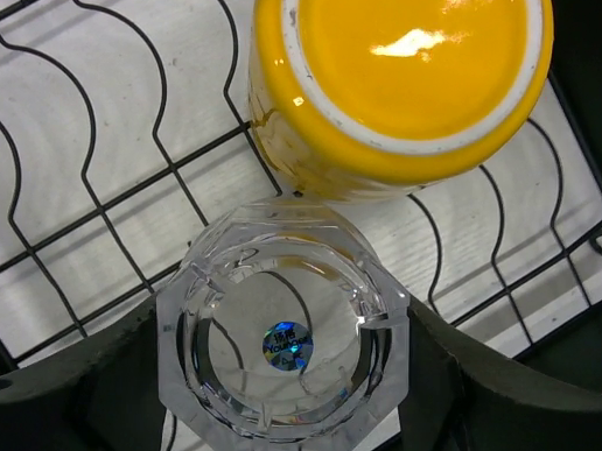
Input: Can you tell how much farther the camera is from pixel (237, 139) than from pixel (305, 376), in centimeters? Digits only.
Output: 11.0
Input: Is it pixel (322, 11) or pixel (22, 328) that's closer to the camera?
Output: pixel (322, 11)
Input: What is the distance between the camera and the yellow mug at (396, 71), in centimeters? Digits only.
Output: 12.0
